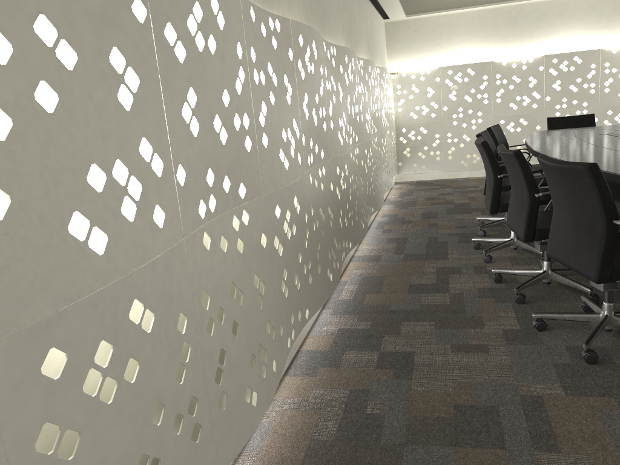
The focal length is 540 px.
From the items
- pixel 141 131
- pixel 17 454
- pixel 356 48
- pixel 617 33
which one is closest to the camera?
pixel 17 454

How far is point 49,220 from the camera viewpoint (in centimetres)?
83

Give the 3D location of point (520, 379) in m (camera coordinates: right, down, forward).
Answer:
(0.77, 0.54, 1.96)

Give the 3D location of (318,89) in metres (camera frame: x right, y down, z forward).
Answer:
(0.04, -0.72, 2.71)

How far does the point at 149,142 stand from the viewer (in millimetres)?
1137

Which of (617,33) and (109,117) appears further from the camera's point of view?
(617,33)

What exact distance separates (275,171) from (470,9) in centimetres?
546

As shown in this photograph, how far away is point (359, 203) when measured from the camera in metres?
3.81

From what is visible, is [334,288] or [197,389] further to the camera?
[334,288]

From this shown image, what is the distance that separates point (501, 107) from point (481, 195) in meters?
1.57

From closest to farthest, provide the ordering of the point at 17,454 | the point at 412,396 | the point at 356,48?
the point at 17,454
the point at 412,396
the point at 356,48

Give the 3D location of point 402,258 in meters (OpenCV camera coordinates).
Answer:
(0.62, 0.18, 3.62)

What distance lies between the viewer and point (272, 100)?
2.17m

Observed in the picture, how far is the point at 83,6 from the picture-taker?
963mm

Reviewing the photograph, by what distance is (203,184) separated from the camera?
142 centimetres

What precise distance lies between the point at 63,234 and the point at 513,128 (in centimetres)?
652

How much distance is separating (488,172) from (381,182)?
1.85 m

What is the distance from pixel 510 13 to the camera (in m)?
6.42

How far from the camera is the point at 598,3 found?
20.3 ft

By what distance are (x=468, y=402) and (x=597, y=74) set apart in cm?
573

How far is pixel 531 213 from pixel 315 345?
120cm

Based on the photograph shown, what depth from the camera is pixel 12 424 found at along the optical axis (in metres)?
0.76

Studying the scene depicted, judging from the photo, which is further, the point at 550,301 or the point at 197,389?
the point at 550,301
